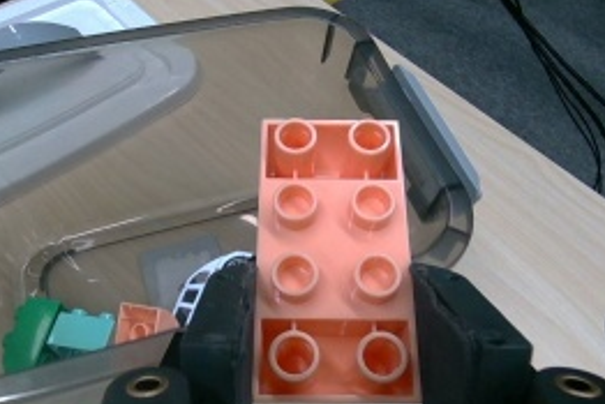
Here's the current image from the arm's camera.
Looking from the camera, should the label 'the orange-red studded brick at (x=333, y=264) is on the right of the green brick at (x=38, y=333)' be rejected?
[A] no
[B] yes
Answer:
[A] no
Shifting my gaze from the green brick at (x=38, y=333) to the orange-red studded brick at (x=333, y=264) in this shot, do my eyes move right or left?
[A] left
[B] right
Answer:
[B] right
